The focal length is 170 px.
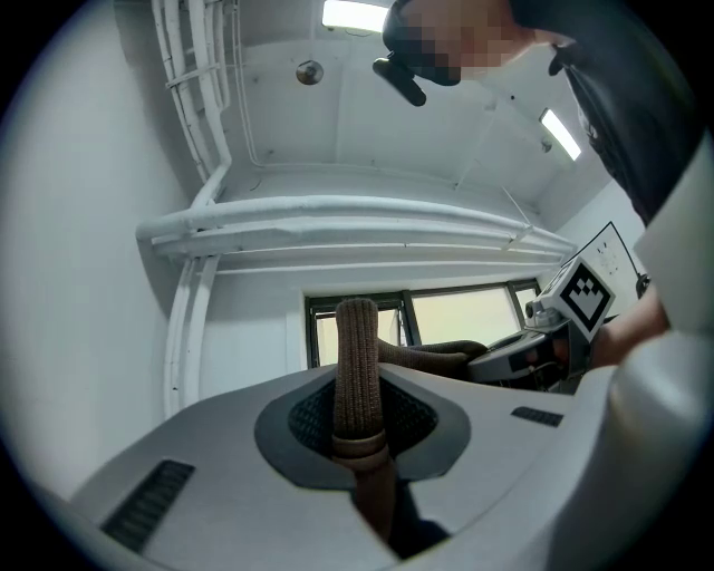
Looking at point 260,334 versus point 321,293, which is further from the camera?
point 321,293

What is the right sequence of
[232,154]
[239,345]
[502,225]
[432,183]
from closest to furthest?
1. [239,345]
2. [502,225]
3. [232,154]
4. [432,183]

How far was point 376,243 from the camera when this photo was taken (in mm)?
1154

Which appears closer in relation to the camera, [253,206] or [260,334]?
[253,206]

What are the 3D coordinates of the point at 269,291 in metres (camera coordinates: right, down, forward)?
(-0.644, 0.049, 1.152)

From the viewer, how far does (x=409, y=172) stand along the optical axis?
5.962ft

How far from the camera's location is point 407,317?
1512 mm

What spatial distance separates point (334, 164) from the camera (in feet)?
5.145

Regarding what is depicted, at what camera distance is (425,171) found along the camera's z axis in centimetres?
190.6

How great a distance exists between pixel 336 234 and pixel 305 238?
19.7 cm

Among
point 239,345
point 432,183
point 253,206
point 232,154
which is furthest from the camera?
point 432,183

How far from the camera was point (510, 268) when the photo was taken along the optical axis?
172.9cm

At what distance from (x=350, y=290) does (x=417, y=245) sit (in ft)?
2.279

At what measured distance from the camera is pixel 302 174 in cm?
156.2

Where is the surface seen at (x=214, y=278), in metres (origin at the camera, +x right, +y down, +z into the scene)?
(-1.141, -0.054, 1.113)

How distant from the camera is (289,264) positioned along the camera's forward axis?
1.261 metres

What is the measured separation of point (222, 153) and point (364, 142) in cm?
142.1

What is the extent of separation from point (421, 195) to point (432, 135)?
0.787 m

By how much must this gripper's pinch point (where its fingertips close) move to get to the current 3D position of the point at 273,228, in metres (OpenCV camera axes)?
(-0.520, -0.404, 0.834)

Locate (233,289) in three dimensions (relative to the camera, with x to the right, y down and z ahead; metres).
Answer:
(-0.935, 0.034, 1.108)

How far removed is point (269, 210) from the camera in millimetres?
775

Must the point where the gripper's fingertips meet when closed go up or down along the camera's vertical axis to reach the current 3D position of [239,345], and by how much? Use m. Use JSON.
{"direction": "down", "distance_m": 0.353}

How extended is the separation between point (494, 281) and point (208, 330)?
2989 mm

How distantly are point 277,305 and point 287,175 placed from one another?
4.502 feet

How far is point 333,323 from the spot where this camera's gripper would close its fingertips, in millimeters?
1517

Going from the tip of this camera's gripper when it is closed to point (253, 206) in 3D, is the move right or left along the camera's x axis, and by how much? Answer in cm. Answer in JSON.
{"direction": "left", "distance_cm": 54.7}

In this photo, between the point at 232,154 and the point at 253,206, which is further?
the point at 232,154
